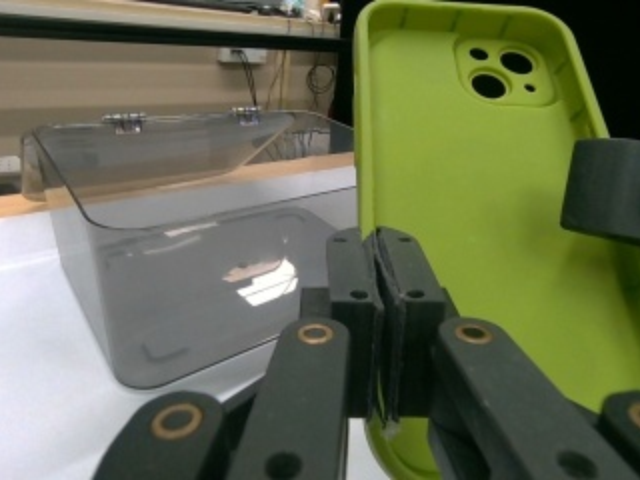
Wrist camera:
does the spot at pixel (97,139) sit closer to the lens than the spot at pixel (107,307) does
No.
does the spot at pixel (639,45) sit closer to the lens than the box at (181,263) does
No.
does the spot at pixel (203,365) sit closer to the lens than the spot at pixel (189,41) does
Yes.
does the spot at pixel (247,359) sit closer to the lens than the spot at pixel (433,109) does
No.
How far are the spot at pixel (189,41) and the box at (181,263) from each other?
Approx. 103.2 cm.
